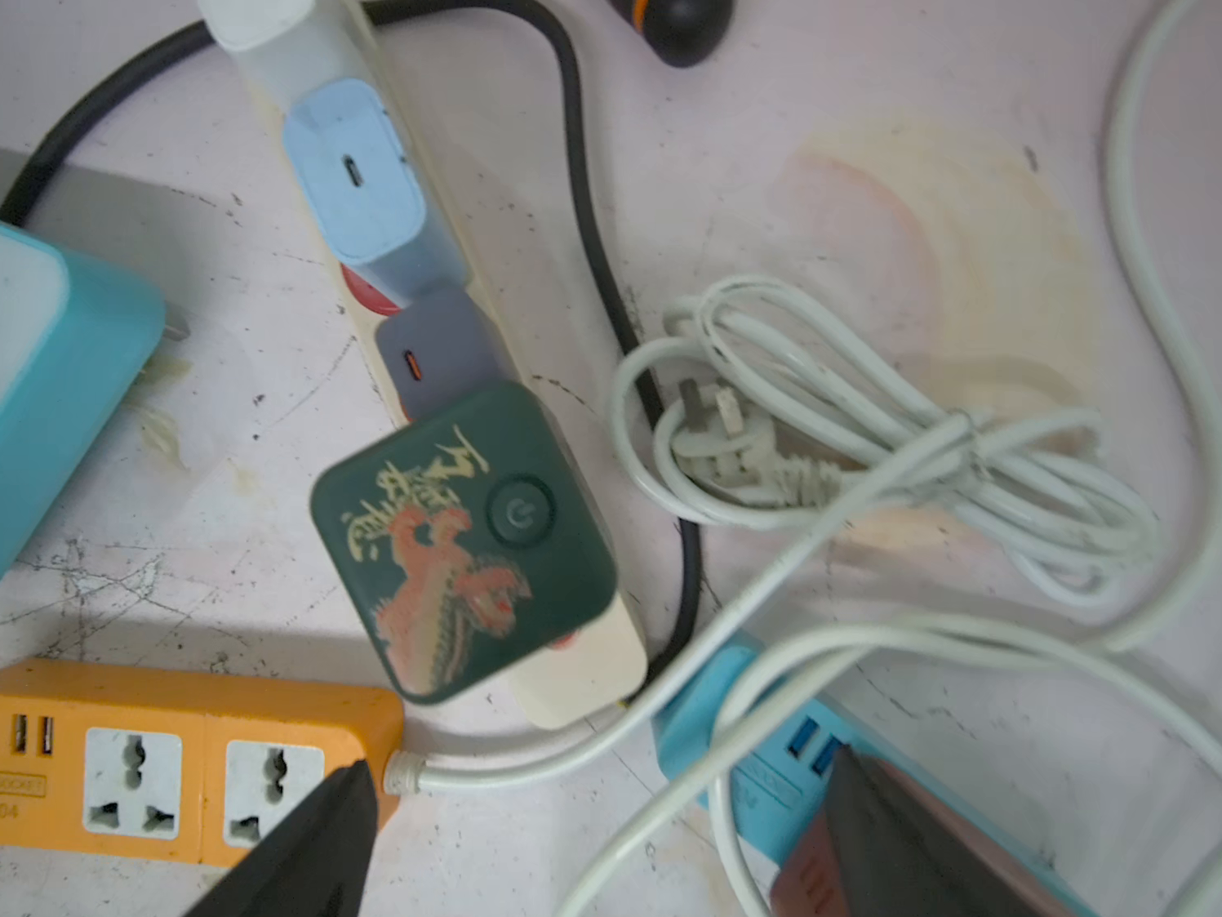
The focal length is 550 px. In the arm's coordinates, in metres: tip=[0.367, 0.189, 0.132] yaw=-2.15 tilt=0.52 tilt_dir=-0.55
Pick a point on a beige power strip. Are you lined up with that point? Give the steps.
Beige power strip: pixel (579, 675)
Where the gripper would land: (604, 658)
Error right in the picture ≈ -0.008 m
Error up in the picture ≈ -0.005 m
Picture right, in the arm's axes = (cos(yaw), sin(yaw)) = (cos(-2.15), sin(-2.15)) = (-0.547, -0.837)
Picture up, in the arm's axes = (-sin(yaw), cos(yaw)) = (0.837, -0.547)
Move = error right · picture right + error up · picture up = -0.008 · (-0.547, -0.837) + (-0.005) · (0.837, -0.547) = (0.000, 0.009) m
Target = tip + move = (0.367, 0.189) + (0.000, 0.009) = (0.367, 0.198) m
Length of the move = √(0.000² + 0.009²) = 0.009 m
Lined up (within 0.02 m)? 0.009 < 0.02, so yes
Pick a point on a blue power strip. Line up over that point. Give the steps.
Blue power strip: pixel (780, 777)
Where the gripper would land: (604, 658)
Error right in the picture ≈ 0.058 m
Error up in the picture ≈ -0.035 m
Picture right, in the arm's axes = (cos(yaw), sin(yaw)) = (cos(-2.15), sin(-2.15)) = (-0.547, -0.837)
Picture up, in the arm's axes = (-sin(yaw), cos(yaw)) = (0.837, -0.547)
Move = error right · picture right + error up · picture up = 0.058 · (-0.547, -0.837) + (-0.035) · (0.837, -0.547) = (-0.061, -0.029) m
Target = tip + move = (0.367, 0.189) + (-0.061, -0.029) = (0.306, 0.160) m
Length of the move = √((-0.061)² + (-0.029)²) = 0.068 m
Already lined up (within 0.02 m)? 0.068 ≥ 0.02, so no
